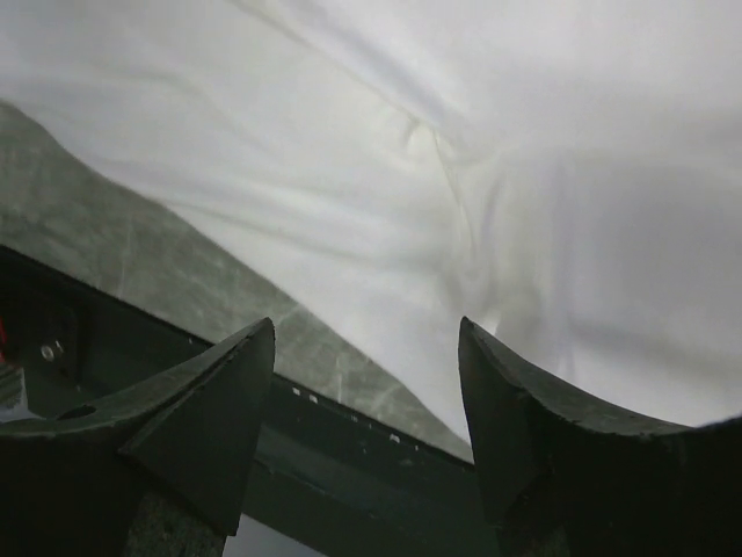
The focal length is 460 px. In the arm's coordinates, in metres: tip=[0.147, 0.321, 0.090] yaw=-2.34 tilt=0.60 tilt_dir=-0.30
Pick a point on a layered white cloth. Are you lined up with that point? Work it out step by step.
Layered white cloth: pixel (522, 167)
Where the gripper would land if lowered straight down: (418, 262)
Gap right in the image ≈ 0.043 m
Gap up in the image ≈ 0.046 m
Image right, in the arm's axes = (cos(yaw), sin(yaw)) = (cos(-2.34), sin(-2.34)) = (-0.696, -0.718)
Image up, in the arm's axes = (-sin(yaw), cos(yaw)) = (0.718, -0.696)
Move = gap right × image right + gap up × image up = 0.043 × (-0.696, -0.718) + 0.046 × (0.718, -0.696) = (0.003, -0.063) m
Goal = tip + move = (0.147, 0.321) + (0.003, -0.063) = (0.150, 0.258) m
Distance to move = √(0.003² + (-0.063)²) = 0.063 m
Lined up (within 0.02 m)? 0.063 ≥ 0.02, so no
